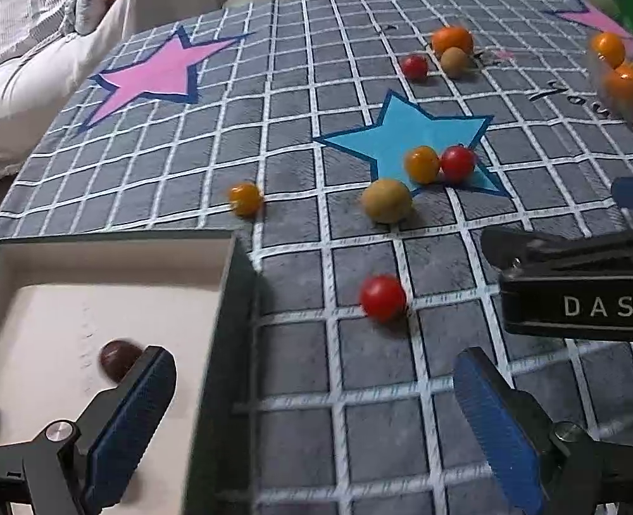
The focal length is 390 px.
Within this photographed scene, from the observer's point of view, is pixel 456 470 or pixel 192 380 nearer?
pixel 456 470

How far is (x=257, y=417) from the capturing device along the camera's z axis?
0.543 ft

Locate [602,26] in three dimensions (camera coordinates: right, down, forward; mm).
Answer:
(380, -300, 344)

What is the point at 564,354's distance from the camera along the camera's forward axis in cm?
15.8

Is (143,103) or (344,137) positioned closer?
(344,137)

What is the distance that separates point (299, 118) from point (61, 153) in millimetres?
256

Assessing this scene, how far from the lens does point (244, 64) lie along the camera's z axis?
14.27 inches

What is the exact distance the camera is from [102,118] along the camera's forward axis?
356 mm

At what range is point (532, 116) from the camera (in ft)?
0.839

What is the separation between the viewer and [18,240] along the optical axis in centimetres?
21.8

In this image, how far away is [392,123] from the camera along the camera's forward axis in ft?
0.886

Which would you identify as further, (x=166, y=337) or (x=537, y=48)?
(x=537, y=48)

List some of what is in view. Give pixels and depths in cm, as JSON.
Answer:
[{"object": "box", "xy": [107, 318], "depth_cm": 20.6}]

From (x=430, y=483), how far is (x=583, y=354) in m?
0.097

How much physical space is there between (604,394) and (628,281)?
0.096 meters

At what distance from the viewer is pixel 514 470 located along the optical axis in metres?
0.072

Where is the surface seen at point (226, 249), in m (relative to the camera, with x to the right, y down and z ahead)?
(-0.046, -0.004, 0.196)

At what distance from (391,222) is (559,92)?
220 millimetres
